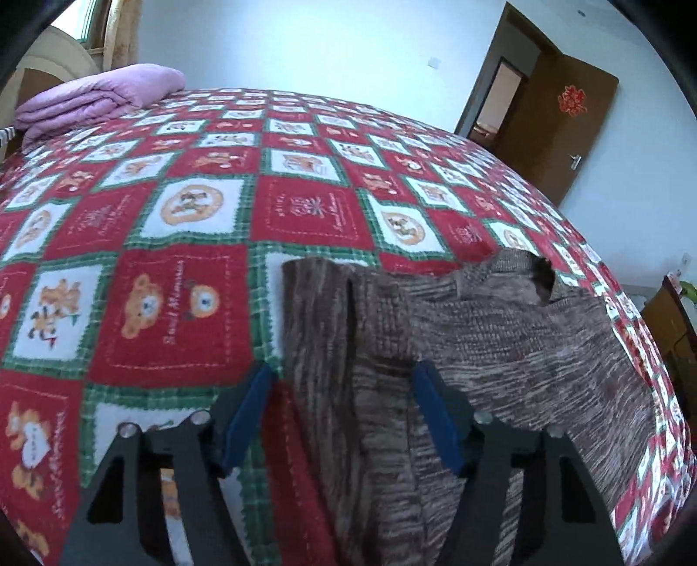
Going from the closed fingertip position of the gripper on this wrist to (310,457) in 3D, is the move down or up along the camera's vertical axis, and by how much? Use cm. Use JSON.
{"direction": "down", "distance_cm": 3.2}

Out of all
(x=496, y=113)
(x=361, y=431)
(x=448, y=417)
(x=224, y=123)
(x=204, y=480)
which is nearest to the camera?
(x=204, y=480)

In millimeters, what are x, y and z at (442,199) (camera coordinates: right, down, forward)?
(141, -135, 335)

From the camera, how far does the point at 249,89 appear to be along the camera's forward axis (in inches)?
28.46

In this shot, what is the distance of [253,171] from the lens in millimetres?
233

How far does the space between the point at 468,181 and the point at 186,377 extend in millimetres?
522

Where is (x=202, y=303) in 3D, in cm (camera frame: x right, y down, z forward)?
(-7.5, 0.4, 13.1)

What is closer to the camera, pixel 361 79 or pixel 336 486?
pixel 336 486

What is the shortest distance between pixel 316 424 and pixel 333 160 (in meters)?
0.31

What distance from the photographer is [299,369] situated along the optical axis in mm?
115

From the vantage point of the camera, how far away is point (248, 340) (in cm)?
12.5

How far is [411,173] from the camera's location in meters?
0.37

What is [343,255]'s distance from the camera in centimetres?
18.7

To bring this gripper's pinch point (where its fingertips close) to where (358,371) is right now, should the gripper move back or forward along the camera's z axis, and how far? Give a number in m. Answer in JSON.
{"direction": "back", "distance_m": 0.021}

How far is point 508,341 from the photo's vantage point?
172 millimetres

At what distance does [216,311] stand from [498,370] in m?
0.18

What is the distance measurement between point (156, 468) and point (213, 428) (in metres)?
0.03

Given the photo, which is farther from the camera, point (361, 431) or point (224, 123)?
point (224, 123)

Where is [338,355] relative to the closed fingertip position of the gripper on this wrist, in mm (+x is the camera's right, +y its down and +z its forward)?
(-1, -9, -17)

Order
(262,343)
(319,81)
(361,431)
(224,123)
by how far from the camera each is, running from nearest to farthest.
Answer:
1. (361,431)
2. (262,343)
3. (224,123)
4. (319,81)

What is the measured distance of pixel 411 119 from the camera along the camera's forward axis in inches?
37.20

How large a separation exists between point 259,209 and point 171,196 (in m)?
0.08

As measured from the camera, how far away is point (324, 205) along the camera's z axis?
22.3cm

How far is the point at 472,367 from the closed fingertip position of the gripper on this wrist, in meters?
0.08

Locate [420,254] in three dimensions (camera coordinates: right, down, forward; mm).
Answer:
(69, -35, 221)

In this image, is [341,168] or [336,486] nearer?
[336,486]

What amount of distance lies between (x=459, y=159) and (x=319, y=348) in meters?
0.65
